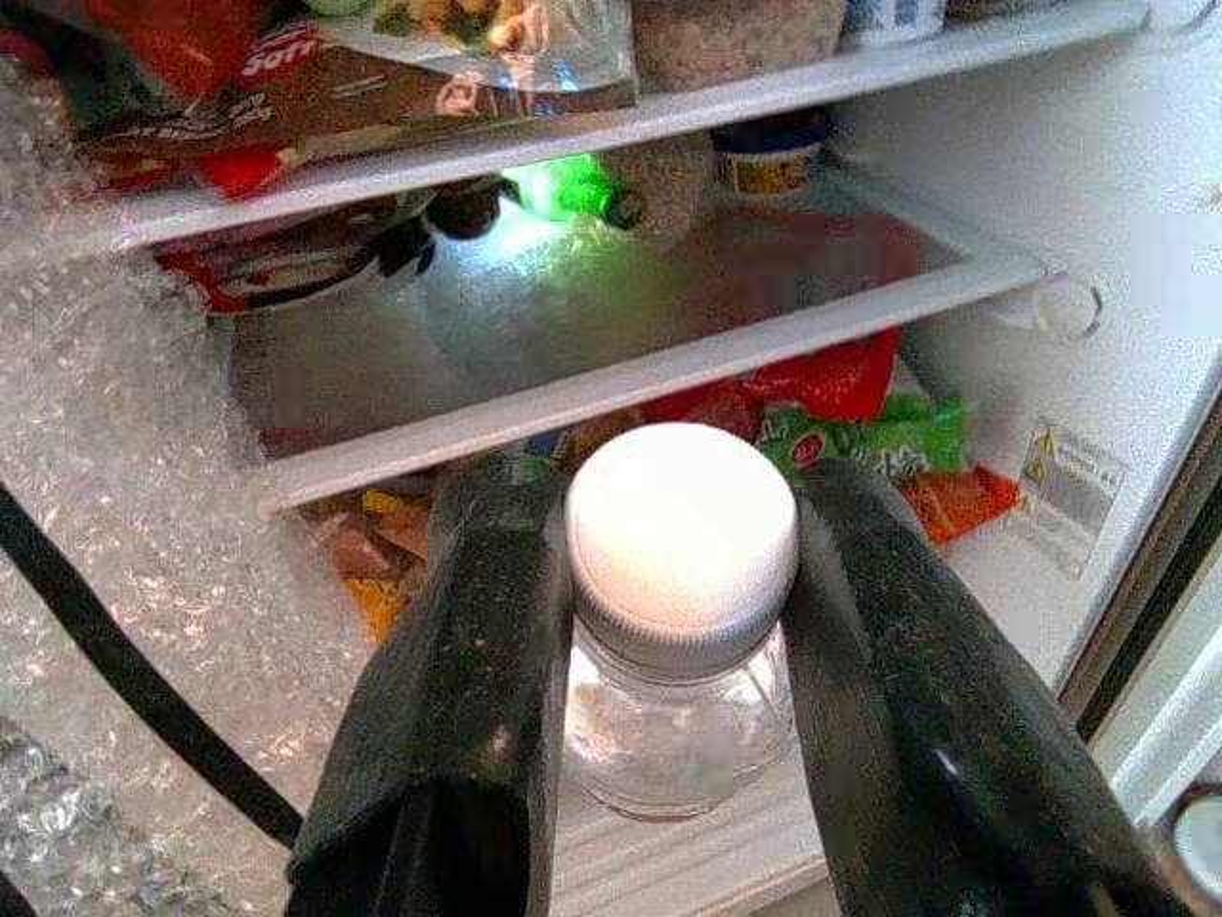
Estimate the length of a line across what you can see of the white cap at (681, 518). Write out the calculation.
Physical size ≈ 2.9 cm
Edges: (681, 425), (681, 675)
Apparent size = 675 − 425 = 250 px
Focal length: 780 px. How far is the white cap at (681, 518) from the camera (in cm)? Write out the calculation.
Depth = focal length × physical size / apparent size = 780 × 2.9 / 250 = 9.0 cm
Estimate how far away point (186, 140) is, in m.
0.256
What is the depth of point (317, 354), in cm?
46.3
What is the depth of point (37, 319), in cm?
18.9
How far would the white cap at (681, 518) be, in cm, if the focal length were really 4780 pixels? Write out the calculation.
Depth = focal length × physical size / apparent size = 4780 × 2.9 / 250 = 55.4 cm
